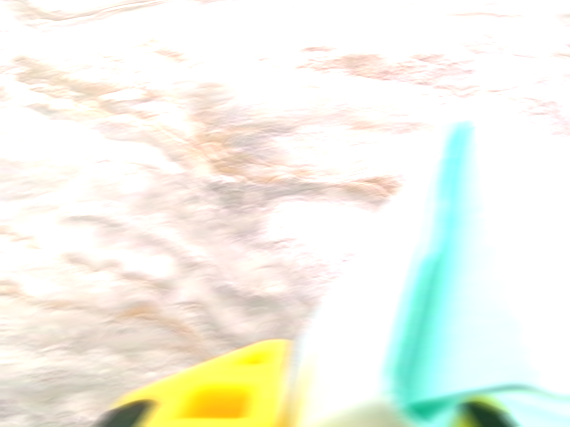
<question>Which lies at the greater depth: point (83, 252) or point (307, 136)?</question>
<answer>Point (307, 136).</answer>
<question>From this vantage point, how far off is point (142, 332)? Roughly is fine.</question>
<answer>Roughly 14 centimeters.</answer>
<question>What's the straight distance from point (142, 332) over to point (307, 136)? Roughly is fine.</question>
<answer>Roughly 12 centimeters.</answer>
